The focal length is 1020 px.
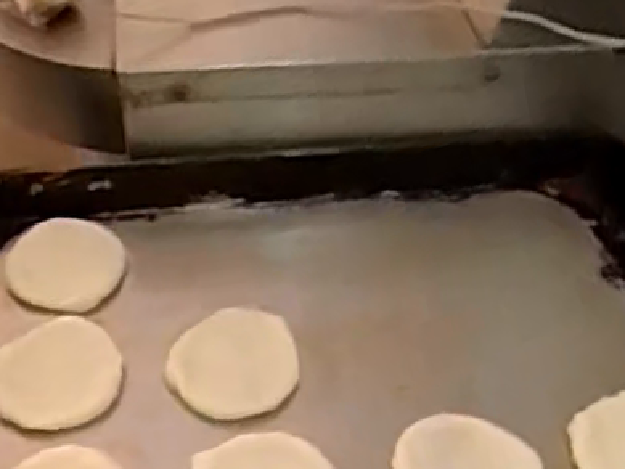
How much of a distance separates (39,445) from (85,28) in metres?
0.384

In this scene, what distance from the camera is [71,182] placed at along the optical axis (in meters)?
0.857

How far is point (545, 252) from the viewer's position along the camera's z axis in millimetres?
927

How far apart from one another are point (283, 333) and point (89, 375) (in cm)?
15.0

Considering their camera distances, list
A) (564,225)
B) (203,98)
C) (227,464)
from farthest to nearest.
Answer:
(564,225)
(203,98)
(227,464)

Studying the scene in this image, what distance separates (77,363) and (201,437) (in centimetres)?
10.5

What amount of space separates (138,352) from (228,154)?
0.205m

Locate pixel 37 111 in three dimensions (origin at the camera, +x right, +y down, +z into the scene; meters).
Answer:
(-0.250, -0.111, 0.915)

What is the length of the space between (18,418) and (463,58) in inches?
18.34

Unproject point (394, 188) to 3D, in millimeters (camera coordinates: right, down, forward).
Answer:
(72, -40, 916)

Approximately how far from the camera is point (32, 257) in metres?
0.818

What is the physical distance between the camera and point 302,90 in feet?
2.829

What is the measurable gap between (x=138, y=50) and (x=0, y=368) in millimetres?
299

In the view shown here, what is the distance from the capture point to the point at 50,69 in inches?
34.27

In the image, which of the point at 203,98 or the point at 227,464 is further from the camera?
the point at 203,98

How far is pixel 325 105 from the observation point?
0.872 m

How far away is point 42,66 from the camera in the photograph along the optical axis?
34.34 inches

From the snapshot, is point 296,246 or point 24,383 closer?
point 24,383

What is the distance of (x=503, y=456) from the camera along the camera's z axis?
2.286 feet

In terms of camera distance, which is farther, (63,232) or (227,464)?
(63,232)

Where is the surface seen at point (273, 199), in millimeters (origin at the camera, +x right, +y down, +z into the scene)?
(-35, -30, 903)

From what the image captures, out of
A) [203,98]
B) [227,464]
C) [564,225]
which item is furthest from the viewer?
[564,225]

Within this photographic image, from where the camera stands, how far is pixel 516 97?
0.907m
